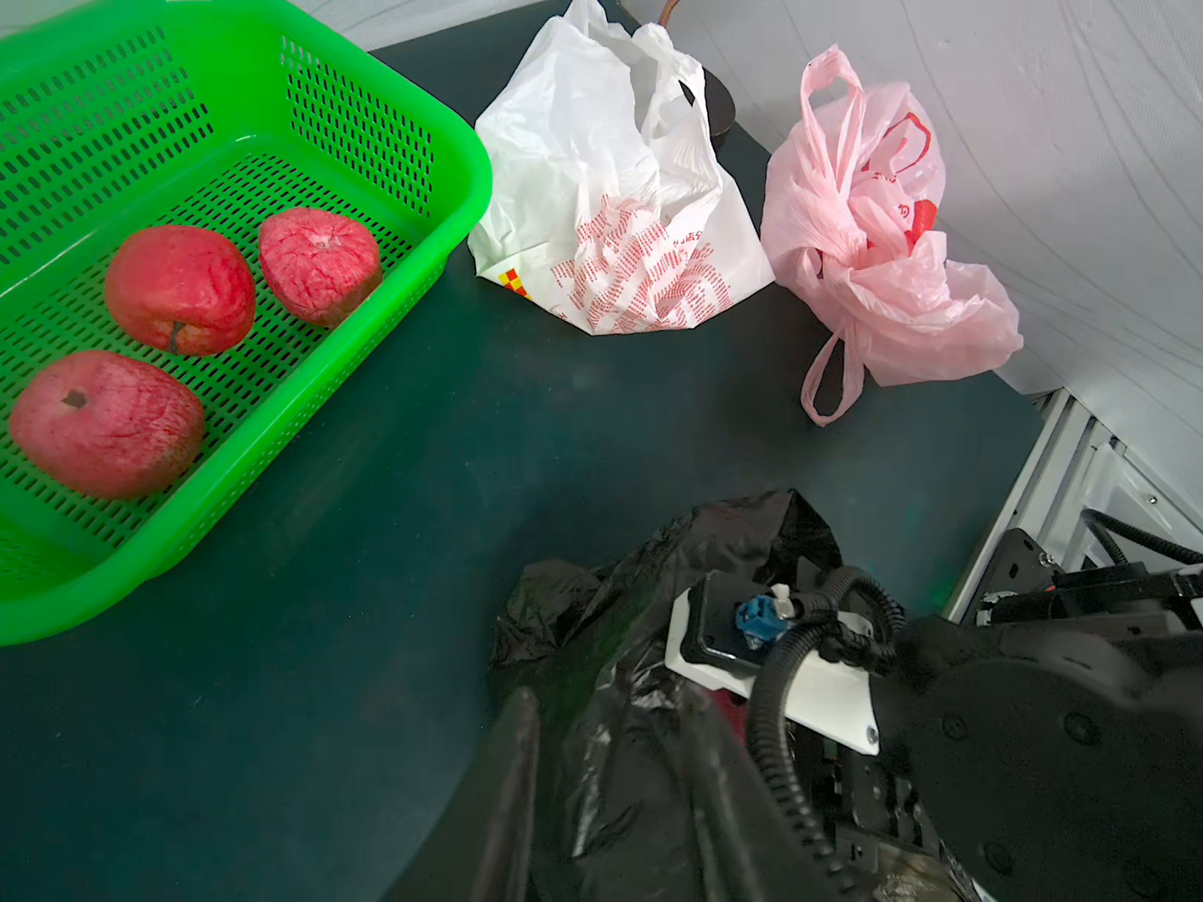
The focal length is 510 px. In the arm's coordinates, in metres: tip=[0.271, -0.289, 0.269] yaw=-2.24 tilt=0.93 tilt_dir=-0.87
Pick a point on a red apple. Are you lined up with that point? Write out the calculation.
Red apple: pixel (106, 421)
Where the gripper would land if lowered straight down: (511, 701)
Gap right in the picture ≈ -0.219 m
Gap up in the picture ≈ 0.122 m
Picture right, in the arm's axes = (cos(yaw), sin(yaw)) = (cos(-2.24), sin(-2.24)) = (-0.620, -0.784)
Picture up, in the arm's axes = (-sin(yaw), cos(yaw)) = (0.784, -0.620)
Move = gap right · picture right + gap up · picture up = -0.219 · (-0.620, -0.784) + 0.122 · (0.784, -0.620) = (0.231, 0.096) m
Goal = tip + move = (0.271, -0.289) + (0.231, 0.096) = (0.502, -0.193) m
Length of the move = √(0.231² + 0.096²) = 0.250 m
Lined up (within 0.02 m)? 0.250 ≥ 0.02, so no
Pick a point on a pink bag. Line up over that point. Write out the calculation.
Pink bag: pixel (918, 311)
Where the gripper would land if lowered straight down: (511, 701)
Gap right in the picture ≈ 0.250 m
Gap up in the picture ≈ 0.229 m
Picture right, in the arm's axes = (cos(yaw), sin(yaw)) = (cos(-2.24), sin(-2.24)) = (-0.620, -0.784)
Picture up, in the arm's axes = (-sin(yaw), cos(yaw)) = (0.784, -0.620)
Move = gap right · picture right + gap up · picture up = 0.250 · (-0.620, -0.784) + 0.229 · (0.784, -0.620) = (0.025, -0.338) m
Goal = tip + move = (0.271, -0.289) + (0.025, -0.338) = (0.296, -0.627) m
Length of the move = √(0.025² + (-0.338)²) = 0.339 m
Already lined up (within 0.02 m)? 0.339 ≥ 0.02, so no
